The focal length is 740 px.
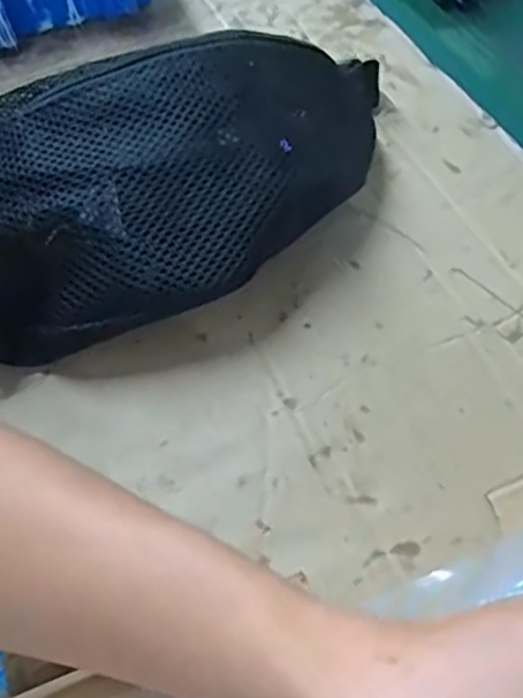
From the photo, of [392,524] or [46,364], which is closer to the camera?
[392,524]

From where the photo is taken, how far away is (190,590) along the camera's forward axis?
21.6 centimetres

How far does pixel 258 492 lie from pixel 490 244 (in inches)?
6.88

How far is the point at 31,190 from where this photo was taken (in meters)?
0.315

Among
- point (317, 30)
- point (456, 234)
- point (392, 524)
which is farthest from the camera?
point (317, 30)

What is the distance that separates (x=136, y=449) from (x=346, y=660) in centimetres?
16.2

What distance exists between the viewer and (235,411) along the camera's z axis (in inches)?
13.18

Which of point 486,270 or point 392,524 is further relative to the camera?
point 486,270

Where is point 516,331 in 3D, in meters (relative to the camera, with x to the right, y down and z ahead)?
(0.117, -0.009, 0.351)

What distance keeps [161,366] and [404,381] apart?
113 mm

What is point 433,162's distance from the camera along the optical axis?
41.7 cm

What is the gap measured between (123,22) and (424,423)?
13.87 inches

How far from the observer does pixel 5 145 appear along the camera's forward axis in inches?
12.88

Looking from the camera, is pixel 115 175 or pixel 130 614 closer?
pixel 130 614

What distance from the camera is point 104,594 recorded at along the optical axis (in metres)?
0.227

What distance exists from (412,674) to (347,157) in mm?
245

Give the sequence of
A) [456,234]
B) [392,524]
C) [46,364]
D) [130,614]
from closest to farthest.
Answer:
[130,614]
[392,524]
[46,364]
[456,234]

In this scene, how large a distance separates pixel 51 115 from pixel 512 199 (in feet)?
0.785

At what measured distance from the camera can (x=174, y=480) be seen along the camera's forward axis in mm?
320

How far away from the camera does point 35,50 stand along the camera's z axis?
0.496 meters

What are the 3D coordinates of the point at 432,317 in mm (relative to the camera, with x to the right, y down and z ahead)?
(81, -16, 359)

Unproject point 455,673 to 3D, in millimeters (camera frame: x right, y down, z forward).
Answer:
(46, 77, 184)

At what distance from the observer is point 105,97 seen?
0.325 meters
